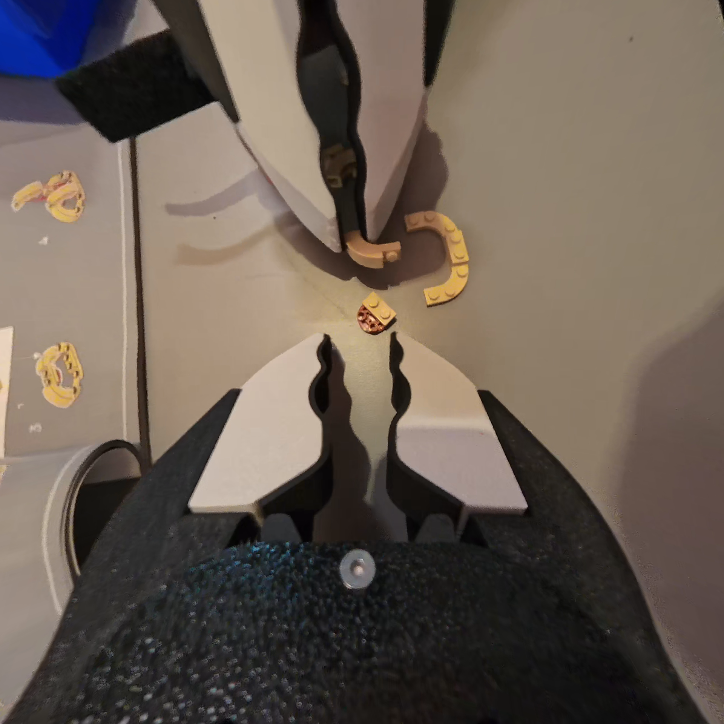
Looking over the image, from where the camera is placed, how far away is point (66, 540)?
0.106 metres

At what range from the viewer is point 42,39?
0.530ft

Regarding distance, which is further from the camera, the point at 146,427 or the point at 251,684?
the point at 146,427

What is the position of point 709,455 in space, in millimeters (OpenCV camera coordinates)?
(148, 40, 130)

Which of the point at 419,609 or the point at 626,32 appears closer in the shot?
the point at 419,609

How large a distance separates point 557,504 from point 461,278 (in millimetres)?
110

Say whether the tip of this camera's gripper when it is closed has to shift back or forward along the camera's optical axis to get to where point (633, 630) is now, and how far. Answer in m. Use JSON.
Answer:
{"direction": "back", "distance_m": 0.097}

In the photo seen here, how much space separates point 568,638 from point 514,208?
0.167 meters

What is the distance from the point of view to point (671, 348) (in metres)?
0.137

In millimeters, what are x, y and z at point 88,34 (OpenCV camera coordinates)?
(-167, -201, 186)

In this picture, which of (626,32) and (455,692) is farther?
(626,32)

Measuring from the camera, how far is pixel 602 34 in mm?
163

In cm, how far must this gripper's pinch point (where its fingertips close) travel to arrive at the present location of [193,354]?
8.5

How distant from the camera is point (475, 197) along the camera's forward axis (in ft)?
0.510

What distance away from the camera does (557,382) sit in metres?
0.139

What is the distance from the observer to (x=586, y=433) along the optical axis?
5.30 inches

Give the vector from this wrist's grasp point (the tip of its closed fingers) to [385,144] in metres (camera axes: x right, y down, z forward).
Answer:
(0.009, -0.066, -0.035)

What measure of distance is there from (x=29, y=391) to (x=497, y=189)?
257mm

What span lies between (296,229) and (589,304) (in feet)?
0.489

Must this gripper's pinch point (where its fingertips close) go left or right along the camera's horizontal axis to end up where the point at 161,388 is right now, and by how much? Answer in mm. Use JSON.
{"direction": "left", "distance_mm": 100}

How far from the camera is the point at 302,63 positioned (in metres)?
0.177

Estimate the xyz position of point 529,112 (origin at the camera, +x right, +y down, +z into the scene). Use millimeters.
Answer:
(88, -131, 160)

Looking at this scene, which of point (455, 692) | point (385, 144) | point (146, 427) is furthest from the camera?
point (146, 427)

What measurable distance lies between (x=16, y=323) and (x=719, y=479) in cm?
34.1

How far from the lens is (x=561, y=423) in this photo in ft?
0.447

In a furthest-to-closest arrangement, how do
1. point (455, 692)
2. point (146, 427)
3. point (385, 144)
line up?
point (146, 427) → point (385, 144) → point (455, 692)

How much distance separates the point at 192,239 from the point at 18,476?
0.413 feet
